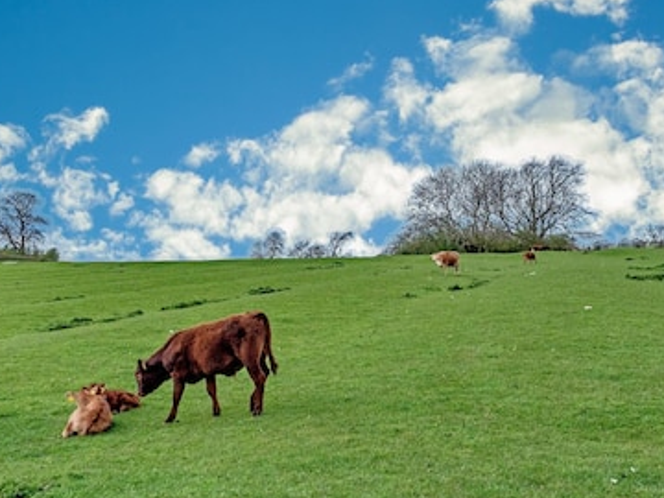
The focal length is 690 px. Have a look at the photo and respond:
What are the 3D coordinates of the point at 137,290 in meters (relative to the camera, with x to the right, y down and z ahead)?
(-9.02, 2.01, 32.88)

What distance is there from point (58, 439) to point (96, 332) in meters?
10.6

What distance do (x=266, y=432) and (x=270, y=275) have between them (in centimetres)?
2760

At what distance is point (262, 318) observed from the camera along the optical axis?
10826mm

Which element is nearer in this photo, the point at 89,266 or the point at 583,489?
the point at 583,489

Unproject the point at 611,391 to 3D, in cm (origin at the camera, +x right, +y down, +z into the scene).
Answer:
(477, 244, 1143)

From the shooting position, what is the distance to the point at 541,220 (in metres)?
77.8

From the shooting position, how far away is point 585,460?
8.02m

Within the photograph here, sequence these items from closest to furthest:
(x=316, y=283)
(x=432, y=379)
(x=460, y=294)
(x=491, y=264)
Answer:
(x=432, y=379) < (x=460, y=294) < (x=316, y=283) < (x=491, y=264)

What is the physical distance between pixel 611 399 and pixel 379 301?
574 inches

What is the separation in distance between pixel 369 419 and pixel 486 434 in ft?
6.15

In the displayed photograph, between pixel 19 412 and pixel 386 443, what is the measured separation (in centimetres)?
712

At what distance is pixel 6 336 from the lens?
22063 mm

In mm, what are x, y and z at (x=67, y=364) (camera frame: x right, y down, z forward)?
(-6219, 2755, 16589)

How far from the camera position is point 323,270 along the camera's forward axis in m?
39.3

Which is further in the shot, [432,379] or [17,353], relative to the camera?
[17,353]

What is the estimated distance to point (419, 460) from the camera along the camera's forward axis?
27.0 feet

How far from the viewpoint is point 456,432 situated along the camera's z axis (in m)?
9.46

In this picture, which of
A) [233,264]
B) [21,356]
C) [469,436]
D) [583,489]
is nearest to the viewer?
[583,489]

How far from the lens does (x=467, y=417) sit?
10.2 m

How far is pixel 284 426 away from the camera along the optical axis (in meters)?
10.1

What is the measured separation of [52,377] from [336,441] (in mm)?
8722

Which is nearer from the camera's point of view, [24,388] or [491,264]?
[24,388]
